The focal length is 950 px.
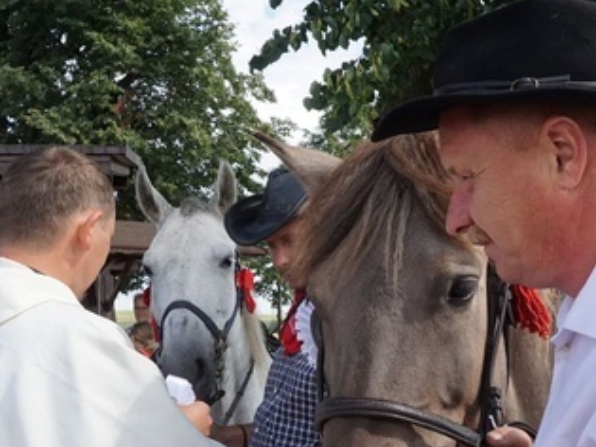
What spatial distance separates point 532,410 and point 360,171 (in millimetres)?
742

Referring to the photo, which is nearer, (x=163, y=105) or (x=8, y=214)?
(x=8, y=214)

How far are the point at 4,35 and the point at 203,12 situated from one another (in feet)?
17.1

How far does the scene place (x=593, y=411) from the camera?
115cm

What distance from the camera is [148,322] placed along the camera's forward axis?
356 inches

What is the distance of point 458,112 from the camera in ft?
4.86

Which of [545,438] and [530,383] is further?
[530,383]

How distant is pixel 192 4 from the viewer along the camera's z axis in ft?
82.6

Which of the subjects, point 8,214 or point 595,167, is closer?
point 595,167

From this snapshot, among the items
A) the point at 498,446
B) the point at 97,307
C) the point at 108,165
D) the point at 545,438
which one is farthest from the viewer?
the point at 97,307

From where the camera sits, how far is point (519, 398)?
2375 mm

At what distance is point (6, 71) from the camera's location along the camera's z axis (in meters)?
22.5

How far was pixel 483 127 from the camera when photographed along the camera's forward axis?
1.44 meters

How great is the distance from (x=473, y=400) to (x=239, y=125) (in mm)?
23125

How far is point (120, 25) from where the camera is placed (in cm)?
2379

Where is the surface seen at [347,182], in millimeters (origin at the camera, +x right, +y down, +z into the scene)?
(121, -98, 2362)

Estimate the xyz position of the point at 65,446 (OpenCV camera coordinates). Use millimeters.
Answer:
(-508, 485, 2047)

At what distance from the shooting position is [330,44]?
612 cm

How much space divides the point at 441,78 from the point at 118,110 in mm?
22356

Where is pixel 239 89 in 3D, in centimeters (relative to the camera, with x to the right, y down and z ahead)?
(-156, -352, 2576)

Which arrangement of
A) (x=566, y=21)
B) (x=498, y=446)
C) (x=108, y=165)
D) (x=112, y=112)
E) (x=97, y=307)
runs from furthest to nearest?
(x=112, y=112), (x=97, y=307), (x=108, y=165), (x=498, y=446), (x=566, y=21)

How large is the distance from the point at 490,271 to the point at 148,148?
2126cm

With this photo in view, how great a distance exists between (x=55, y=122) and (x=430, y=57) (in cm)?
1704
